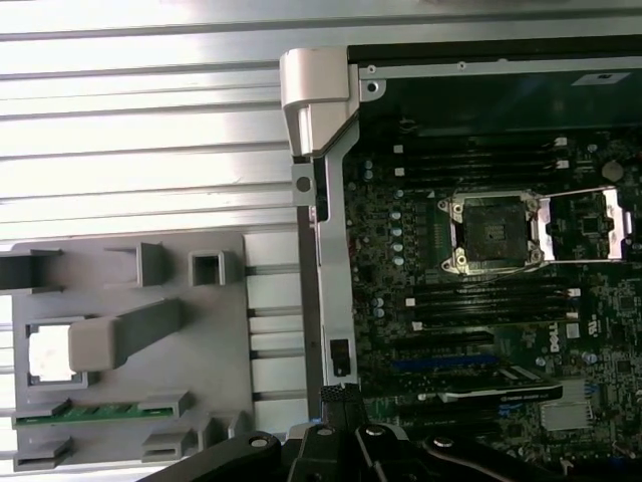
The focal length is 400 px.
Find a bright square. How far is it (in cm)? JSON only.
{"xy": [43, 355], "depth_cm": 35.3}
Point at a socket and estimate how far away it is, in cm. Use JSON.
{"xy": [489, 234], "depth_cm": 36.3}
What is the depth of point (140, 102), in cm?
38.4
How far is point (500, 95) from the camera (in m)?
0.264
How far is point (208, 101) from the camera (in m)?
0.385
